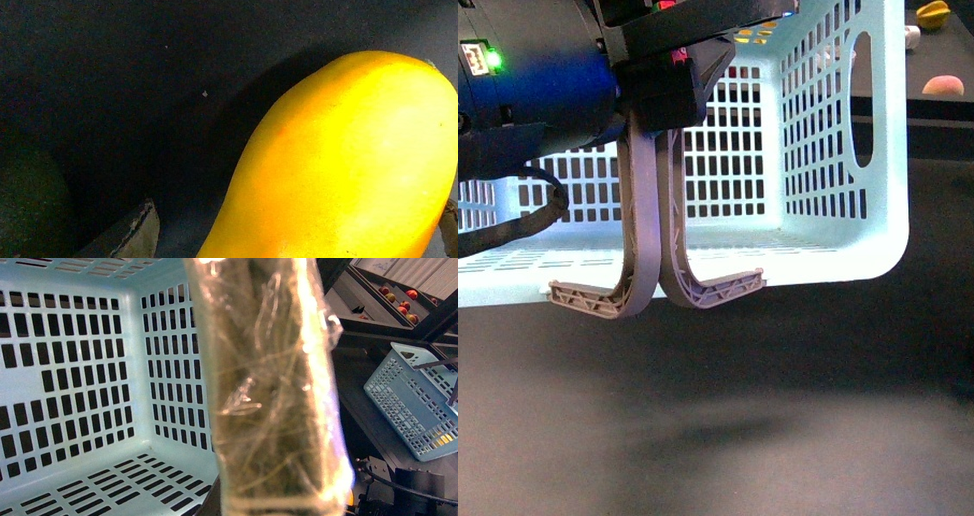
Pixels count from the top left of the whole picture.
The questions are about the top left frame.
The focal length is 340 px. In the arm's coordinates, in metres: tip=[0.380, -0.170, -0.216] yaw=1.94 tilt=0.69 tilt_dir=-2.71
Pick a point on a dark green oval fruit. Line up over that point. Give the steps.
Dark green oval fruit: pixel (21, 214)
Spot straight below the gripper: (289, 208)
Offset right in the picture ≈ -0.077 m
Offset up in the picture ≈ -0.002 m
Picture right, in the arm's axes = (cos(yaw), sin(yaw)) = (cos(1.94), sin(1.94)) = (-0.361, 0.933)
Picture up, in the arm's axes = (-sin(yaw), cos(yaw)) = (-0.933, -0.361)
Move = offset right * picture right + offset up * picture up = -0.077 * (-0.361, 0.933) + (-0.002) * (-0.933, -0.361) = (0.030, -0.071) m
Goal = tip + move = (0.380, -0.170) + (0.030, -0.071) = (0.410, -0.241) m
Length of the move = sqrt(0.030^2 + (-0.071)^2) = 0.077 m
Already lined up (within 0.02 m)? 0.077 >= 0.02, so no
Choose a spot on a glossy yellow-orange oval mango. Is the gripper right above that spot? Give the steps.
Glossy yellow-orange oval mango: pixel (331, 196)
Spot straight below the gripper: (289, 208)
Offset right in the picture ≈ 0.009 m
Offset up in the picture ≈ 0.005 m
Picture right, in the arm's axes = (cos(yaw), sin(yaw)) = (cos(1.94), sin(1.94)) = (-0.361, 0.933)
Picture up, in the arm's axes = (-sin(yaw), cos(yaw)) = (-0.933, -0.361)
Move = offset right * picture right + offset up * picture up = 0.009 * (-0.361, 0.933) + 0.005 * (-0.933, -0.361) = (-0.008, 0.007) m
Goal = tip + move = (0.380, -0.170) + (-0.008, 0.007) = (0.372, -0.163) m
Length of the move = sqrt((-0.008)^2 + 0.007^2) = 0.011 m
Lined up (within 0.02 m)? 0.011 < 0.02, so yes
